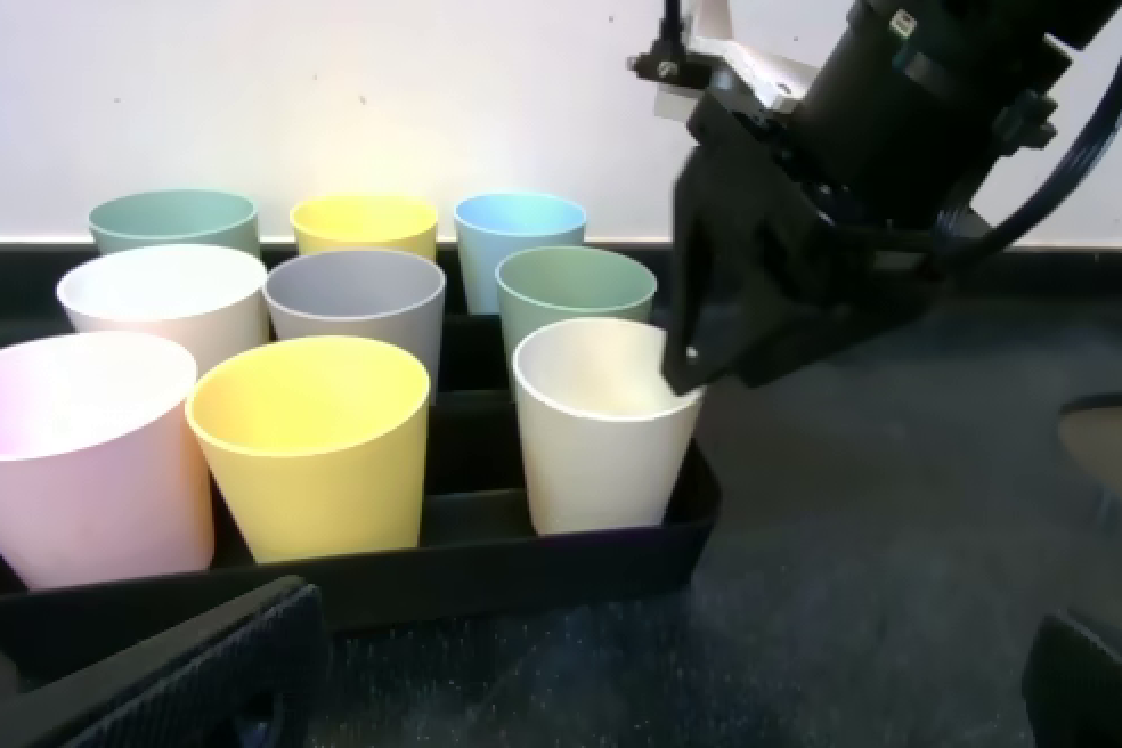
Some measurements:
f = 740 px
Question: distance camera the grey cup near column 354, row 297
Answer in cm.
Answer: 34.7 cm

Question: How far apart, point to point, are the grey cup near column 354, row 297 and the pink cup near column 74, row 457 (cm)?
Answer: 15.4 cm

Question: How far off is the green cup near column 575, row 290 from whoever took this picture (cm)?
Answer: 38.6 cm

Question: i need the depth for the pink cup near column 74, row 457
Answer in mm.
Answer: 212 mm

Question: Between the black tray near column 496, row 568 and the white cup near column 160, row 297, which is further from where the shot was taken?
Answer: the white cup

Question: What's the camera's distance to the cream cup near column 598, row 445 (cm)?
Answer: 26.3 cm

